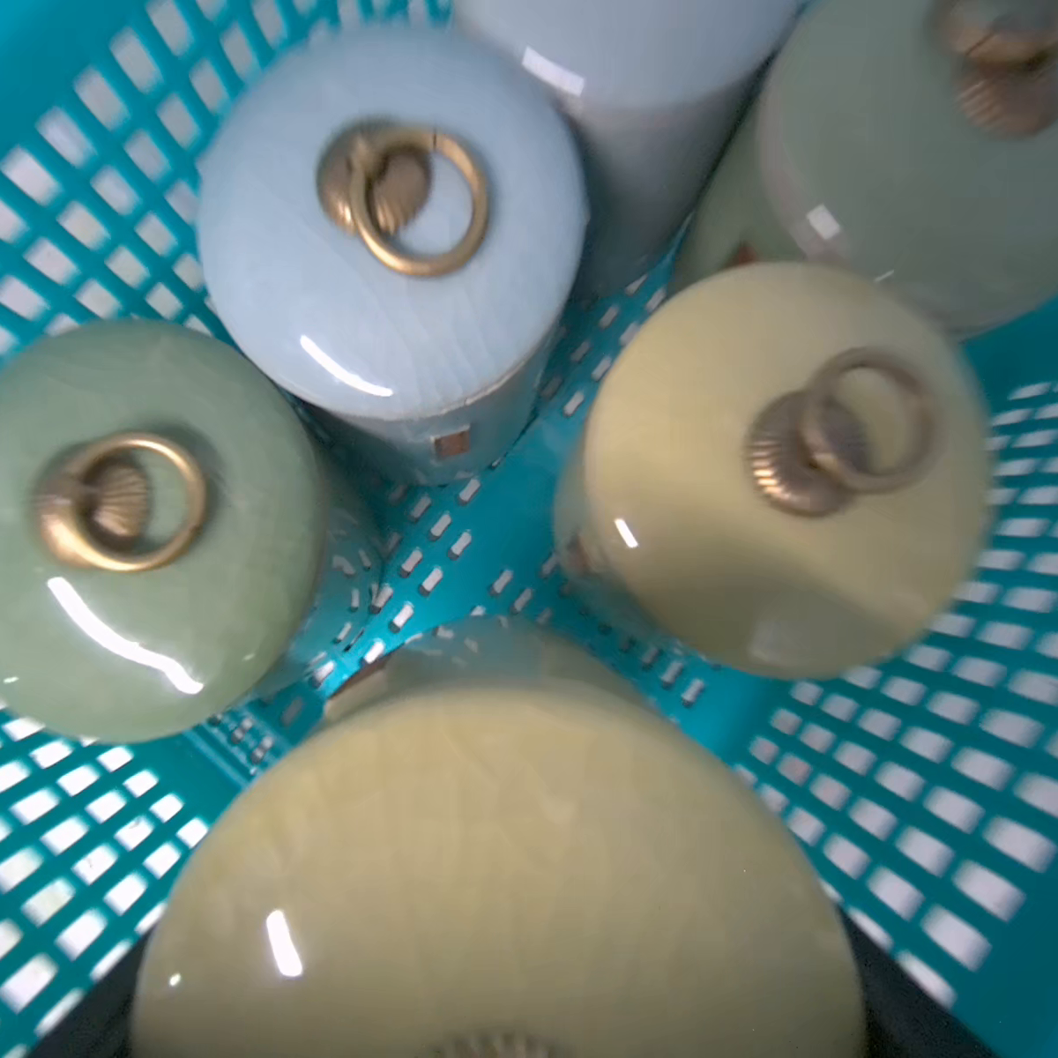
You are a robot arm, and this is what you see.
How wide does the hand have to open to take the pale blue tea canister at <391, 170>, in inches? 3.1 in.
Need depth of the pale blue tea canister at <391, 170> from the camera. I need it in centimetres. 11.0 cm.
